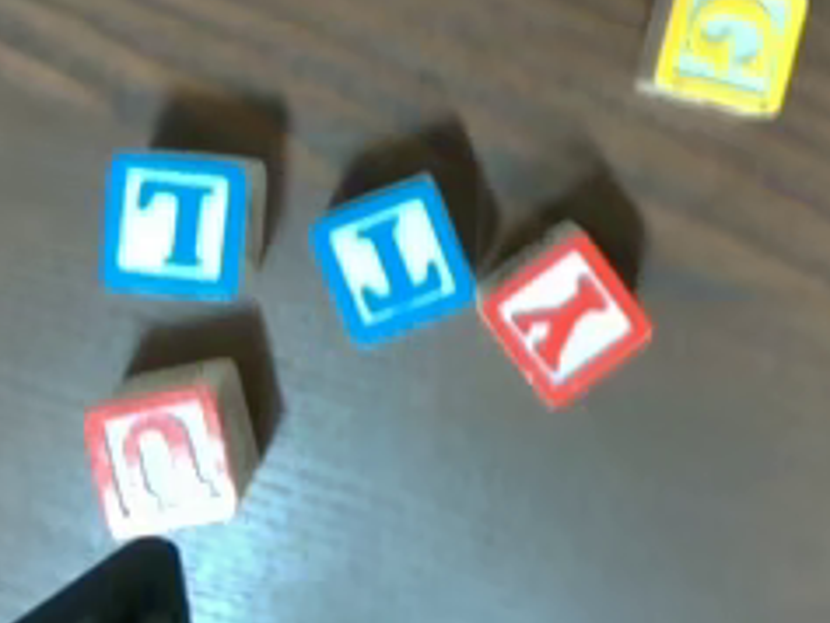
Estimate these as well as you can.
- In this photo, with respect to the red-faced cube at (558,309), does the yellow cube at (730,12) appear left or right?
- right
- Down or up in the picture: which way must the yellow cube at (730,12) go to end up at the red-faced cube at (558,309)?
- down
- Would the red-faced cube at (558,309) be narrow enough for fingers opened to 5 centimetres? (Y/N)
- Y
